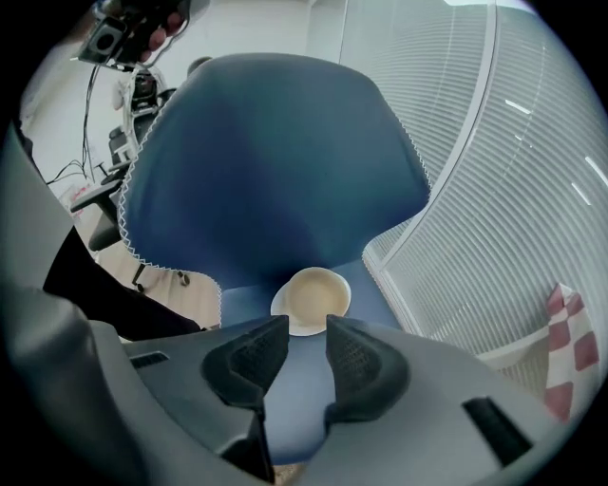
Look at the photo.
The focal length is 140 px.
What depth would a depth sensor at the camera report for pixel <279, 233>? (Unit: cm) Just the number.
23.1
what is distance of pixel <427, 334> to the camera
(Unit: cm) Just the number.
53.6
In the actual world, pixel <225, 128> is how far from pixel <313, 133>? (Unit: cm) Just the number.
10.4
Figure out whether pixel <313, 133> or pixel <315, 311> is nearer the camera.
pixel <313, 133>
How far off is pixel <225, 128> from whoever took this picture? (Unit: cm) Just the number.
12.2
